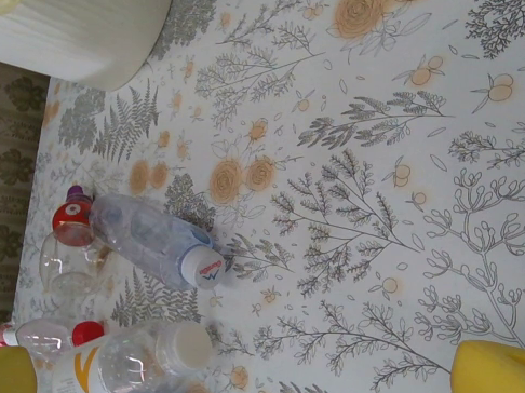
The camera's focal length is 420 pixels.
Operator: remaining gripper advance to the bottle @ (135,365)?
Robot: 18.6 cm
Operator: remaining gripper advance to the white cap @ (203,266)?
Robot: 20.3 cm
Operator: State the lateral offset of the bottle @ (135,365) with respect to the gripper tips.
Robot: 8.4 cm to the left
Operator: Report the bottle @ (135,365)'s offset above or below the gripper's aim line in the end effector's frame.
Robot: 19.3 cm down
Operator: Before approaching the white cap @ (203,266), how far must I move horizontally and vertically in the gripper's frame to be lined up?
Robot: 2.6 cm to the left and 10.8 cm down
